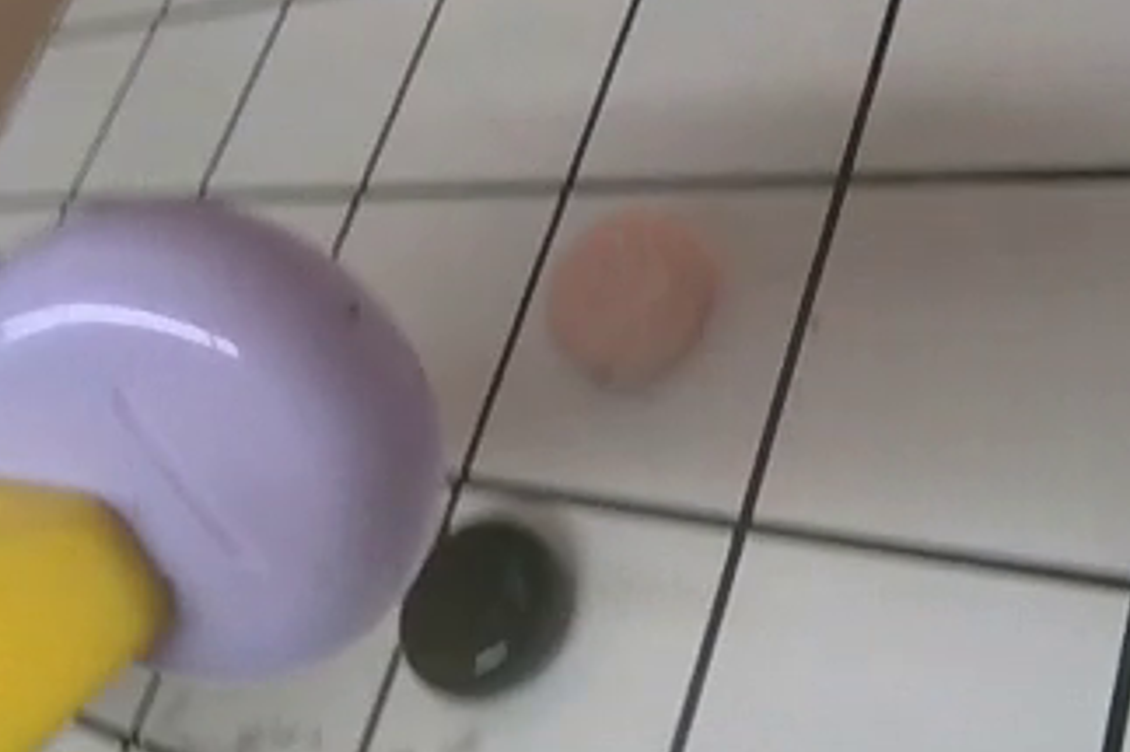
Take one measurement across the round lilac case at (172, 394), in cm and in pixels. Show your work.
Physical size ≈ 4.7 cm
Edge pixels: (25, 249), (389, 607)
Apparent size = √((389 − 25)² + (607 − 249)²) = 511 px
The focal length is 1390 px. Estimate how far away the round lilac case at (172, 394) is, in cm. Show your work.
Depth = focal length × physical size / apparent size = 1390 × 4.7 / 511 = 12.8 cm
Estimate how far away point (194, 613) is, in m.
0.130
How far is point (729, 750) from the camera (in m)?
0.320
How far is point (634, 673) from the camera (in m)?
0.345
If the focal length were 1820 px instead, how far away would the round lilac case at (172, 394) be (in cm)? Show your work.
Depth = focal length × physical size / apparent size = 1820 × 4.7 / 511 = 16.7 cm
